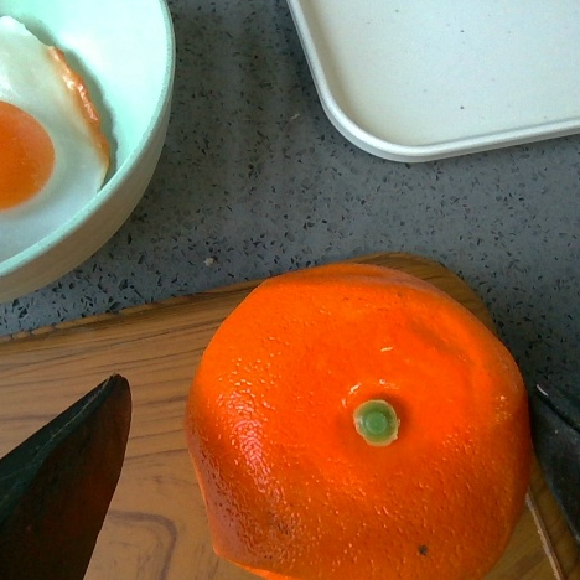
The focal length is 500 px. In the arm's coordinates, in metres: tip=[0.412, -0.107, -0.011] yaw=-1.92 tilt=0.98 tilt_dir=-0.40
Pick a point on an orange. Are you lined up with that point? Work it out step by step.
Orange: pixel (357, 418)
Going straight down, the gripper lands at: (323, 394)
Offset right in the image: about 0.003 m
Offset up in the image: about -0.008 m
Image right, in the arm's axes = (cos(yaw), sin(yaw)) = (cos(-1.92), sin(-1.92)) = (-0.342, -0.940)
Image up, in the arm's axes = (-sin(yaw), cos(yaw)) = (0.940, -0.342)
Move = offset right * image right + offset up * image up = 0.003 * (-0.342, -0.940) + (-0.008) * (0.940, -0.342) = (-0.009, 0.000) m
Goal = tip + move = (0.412, -0.107) + (-0.009, 0.000) = (0.403, -0.107) m
Distance to move = sqrt((-0.009)^2 + 0.000^2) = 0.009 m
Lined up (within 0.02 m)? 0.009 < 0.02, so yes
